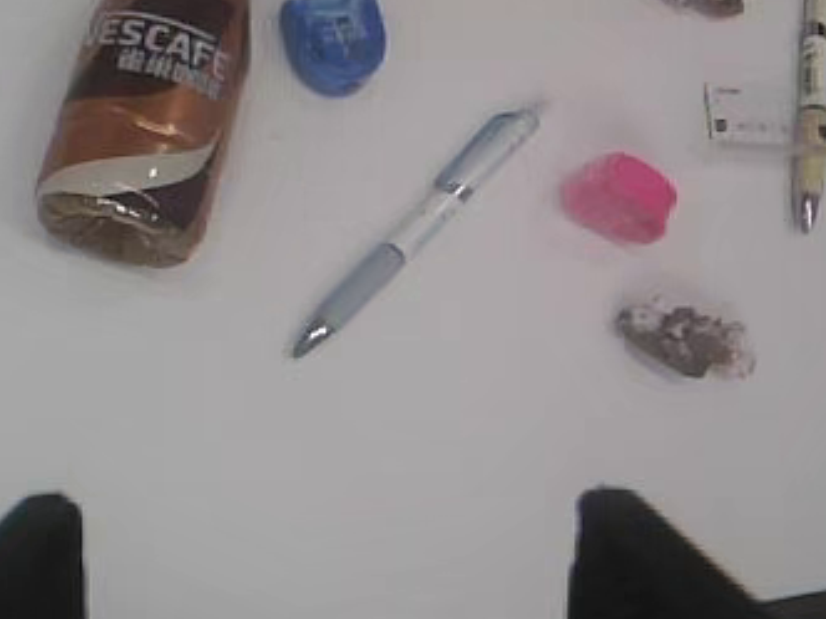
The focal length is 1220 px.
* **end effector lateral offset to the bottle at pixel 150,80:** Left by 5.5 cm.
* **the bottle at pixel 150,80 axial distance ahead of gripper:** 28.6 cm.
